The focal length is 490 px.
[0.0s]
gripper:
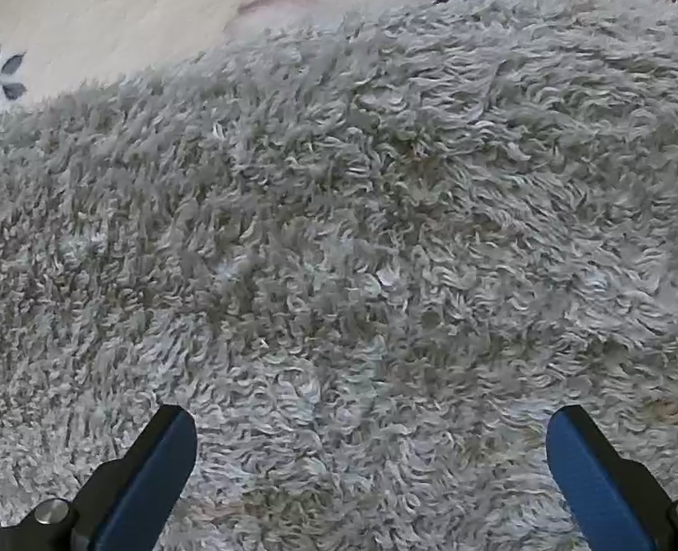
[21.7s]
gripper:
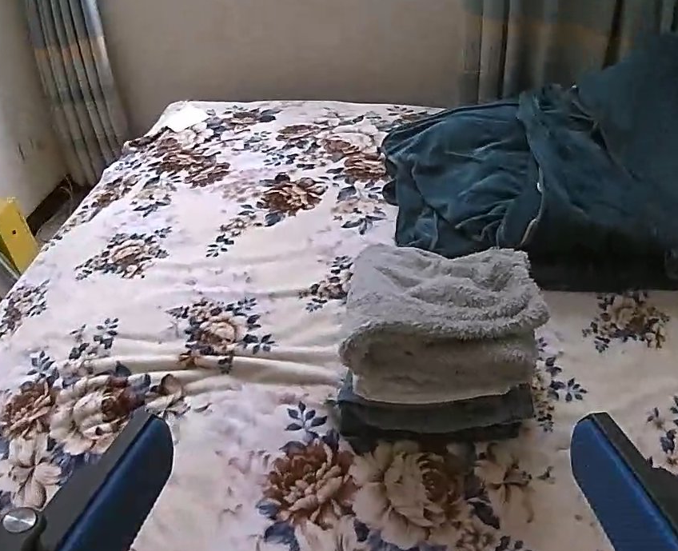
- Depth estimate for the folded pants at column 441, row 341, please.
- 69.6 cm
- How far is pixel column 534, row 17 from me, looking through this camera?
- 158.0 cm
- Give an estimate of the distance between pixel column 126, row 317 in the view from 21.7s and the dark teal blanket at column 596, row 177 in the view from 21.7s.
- 116.2 cm
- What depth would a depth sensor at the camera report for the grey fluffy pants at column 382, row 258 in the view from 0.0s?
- 22.2 cm
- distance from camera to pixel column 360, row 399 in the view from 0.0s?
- 21.7 cm
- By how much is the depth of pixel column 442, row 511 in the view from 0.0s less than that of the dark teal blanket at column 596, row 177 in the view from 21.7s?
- 84.4 cm
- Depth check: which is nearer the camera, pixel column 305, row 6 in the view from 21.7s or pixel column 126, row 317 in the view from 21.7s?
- pixel column 126, row 317 in the view from 21.7s
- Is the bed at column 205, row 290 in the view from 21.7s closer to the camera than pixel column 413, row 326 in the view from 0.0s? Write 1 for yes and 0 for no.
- 0
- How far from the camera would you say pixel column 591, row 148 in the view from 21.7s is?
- 112.3 cm
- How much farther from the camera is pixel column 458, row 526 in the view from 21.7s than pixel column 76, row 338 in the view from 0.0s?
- 44.2 cm
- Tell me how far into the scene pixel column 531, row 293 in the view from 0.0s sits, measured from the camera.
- 21.4 cm
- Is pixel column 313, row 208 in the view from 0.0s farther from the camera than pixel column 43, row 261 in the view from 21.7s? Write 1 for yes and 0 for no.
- 0
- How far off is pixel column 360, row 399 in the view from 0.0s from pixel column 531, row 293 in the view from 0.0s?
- 9.3 cm
